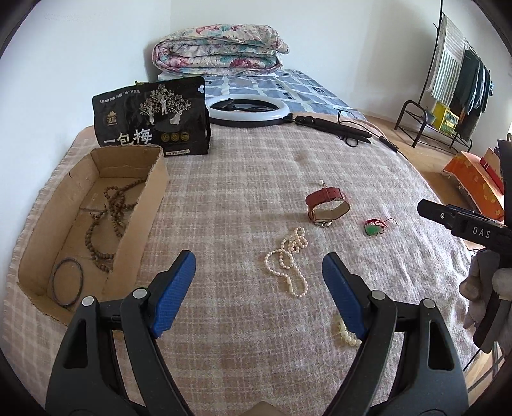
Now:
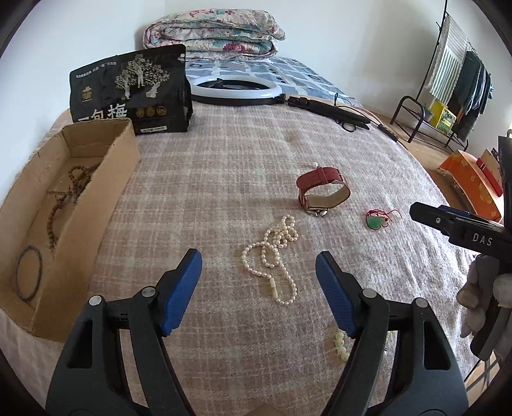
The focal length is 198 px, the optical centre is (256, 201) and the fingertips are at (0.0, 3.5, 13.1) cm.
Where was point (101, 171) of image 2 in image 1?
[144, 194]
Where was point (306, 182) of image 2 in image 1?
[313, 200]
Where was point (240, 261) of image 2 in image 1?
[263, 264]
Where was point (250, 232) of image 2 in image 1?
[270, 242]
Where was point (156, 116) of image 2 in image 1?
[180, 141]
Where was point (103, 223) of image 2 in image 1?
[144, 237]
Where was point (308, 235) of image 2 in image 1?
[316, 242]
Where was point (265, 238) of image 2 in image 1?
[281, 246]
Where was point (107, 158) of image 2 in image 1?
[147, 184]
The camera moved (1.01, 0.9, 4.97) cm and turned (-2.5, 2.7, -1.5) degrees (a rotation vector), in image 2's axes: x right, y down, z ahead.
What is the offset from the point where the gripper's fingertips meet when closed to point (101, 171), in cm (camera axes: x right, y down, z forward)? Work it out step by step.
In image 1: (144, 194)
Lens distortion: too large to triangulate
Depth: about 14.3 cm
Right of the camera: about -14.7 cm
Down from the camera: about -2.9 cm
Offset = (right, down, depth) - fingertips = (-14.7, -2.9, 14.3) - (0.0, 3.5, 13.1) = (-14.7, -6.4, 1.2) cm
Between the fingers? no
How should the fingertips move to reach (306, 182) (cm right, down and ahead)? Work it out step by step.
In image 1: (313, 200)
Lens distortion: small
Without the rotation = (313, 200) rotated by (2.5, -2.7, 1.5) degrees = (303, 193)
Shift in y = 193 - 182 = 11 px
Pixels from centre = 193 - 201 = -8 px
Depth = (focal length * move down - pixels from centre * move ahead) / shift = (198 * 0.9 - (-8) * 4.97) / 11 = (178.2 - (-39.76)) / 11 = 217.96 / 11 = 19.8 cm
Right of the camera = (x - centre x) * depth / focal length = (306 - 256) * 19.8 / 198 = 5.0 cm
Down from the camera = (y - centre y) * depth / focal length = (182 - 201) * 19.8 / 198 = -1.9 cm
Offset = (right, down, depth) - fingertips = (5.0, -1.9, 19.8) - (0.0, 3.5, 13.1) = (5.0, -5.4, 6.7) cm
Between the fingers? no
